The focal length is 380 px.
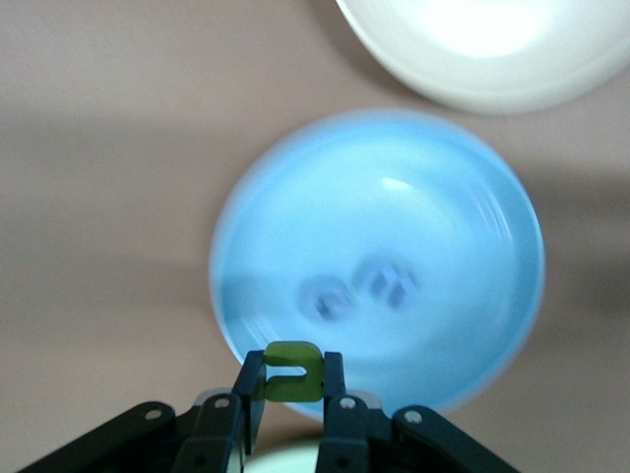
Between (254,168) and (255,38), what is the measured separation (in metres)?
0.072

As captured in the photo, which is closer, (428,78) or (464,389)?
(428,78)

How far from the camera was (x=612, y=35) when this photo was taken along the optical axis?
0.214 meters

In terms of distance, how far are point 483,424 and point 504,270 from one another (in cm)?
13.0

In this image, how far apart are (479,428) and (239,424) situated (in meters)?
0.253

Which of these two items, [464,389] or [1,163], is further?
[464,389]

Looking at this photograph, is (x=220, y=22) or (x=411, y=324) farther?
(x=411, y=324)

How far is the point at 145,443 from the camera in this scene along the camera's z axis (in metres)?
0.101

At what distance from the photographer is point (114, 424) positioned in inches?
4.11

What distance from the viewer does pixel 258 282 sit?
0.245 m

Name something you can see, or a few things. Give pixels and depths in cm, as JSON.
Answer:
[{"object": "blue plate", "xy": [443, 196], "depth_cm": 23.0}, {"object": "green letter", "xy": [313, 372], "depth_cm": 14.6}]

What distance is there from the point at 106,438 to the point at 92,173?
17.9cm

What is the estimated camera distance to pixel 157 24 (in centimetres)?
20.7

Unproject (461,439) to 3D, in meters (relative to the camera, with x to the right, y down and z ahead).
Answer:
(0.038, 0.052, 0.099)

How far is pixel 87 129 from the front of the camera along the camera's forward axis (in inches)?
8.73

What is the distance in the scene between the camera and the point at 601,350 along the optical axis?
0.908ft

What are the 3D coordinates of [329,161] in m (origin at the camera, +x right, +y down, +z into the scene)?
(0.007, -0.047, 0.227)

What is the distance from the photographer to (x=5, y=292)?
0.249 metres
